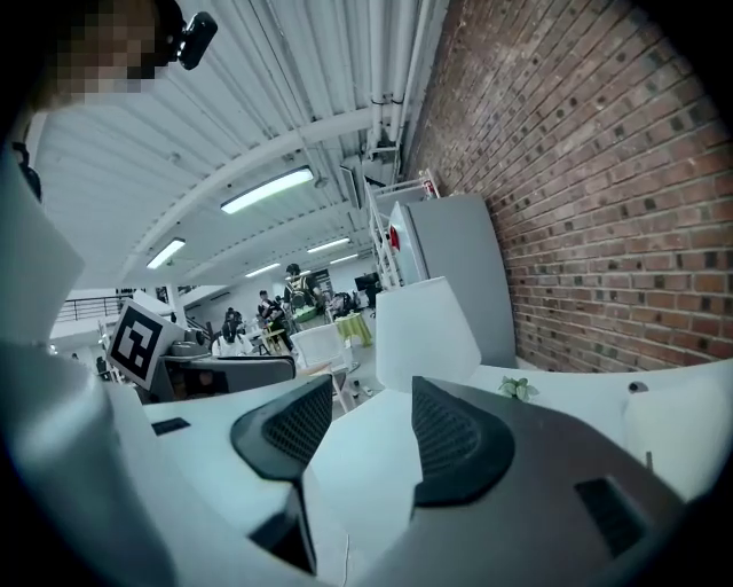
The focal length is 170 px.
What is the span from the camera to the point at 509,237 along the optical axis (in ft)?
2.784

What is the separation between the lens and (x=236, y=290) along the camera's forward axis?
410.9 centimetres

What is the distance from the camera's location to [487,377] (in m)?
0.464

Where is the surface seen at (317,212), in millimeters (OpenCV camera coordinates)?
(-1101, -1733, 3505)

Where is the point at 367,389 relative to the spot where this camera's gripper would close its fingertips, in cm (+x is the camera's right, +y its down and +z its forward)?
(-0.6, 106.1, 171.9)

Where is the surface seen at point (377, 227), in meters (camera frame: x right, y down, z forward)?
(0.129, -0.906, 2.343)

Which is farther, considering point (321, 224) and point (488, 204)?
point (321, 224)

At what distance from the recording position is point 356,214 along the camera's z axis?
150.25 inches

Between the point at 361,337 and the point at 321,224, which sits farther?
the point at 321,224

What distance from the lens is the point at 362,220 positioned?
3873 mm

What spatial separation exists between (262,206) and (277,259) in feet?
5.147

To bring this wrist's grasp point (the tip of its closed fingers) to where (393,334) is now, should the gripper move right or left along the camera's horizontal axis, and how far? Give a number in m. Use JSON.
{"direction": "right", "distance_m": 0.050}

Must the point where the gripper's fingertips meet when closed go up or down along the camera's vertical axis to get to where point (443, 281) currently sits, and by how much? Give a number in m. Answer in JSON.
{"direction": "up", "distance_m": 0.072}

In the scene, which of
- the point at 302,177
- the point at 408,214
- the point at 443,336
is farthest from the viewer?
the point at 302,177

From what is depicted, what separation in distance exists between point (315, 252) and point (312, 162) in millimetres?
2378

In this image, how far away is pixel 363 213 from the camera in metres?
3.821

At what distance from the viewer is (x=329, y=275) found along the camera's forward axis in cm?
410.4

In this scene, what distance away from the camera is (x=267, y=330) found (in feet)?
11.793

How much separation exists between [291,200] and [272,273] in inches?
81.56

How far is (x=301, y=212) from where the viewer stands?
11.083 feet

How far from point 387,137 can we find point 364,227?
244.9 centimetres

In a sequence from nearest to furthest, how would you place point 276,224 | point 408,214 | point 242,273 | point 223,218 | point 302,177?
point 408,214
point 302,177
point 223,218
point 276,224
point 242,273

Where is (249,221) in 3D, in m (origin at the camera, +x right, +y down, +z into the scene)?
(-2.385, -1.405, 2.924)

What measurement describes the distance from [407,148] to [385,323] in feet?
7.903

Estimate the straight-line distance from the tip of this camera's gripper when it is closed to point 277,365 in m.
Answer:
0.094

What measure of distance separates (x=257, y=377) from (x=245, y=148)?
244.4 centimetres

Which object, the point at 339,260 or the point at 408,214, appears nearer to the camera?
the point at 408,214
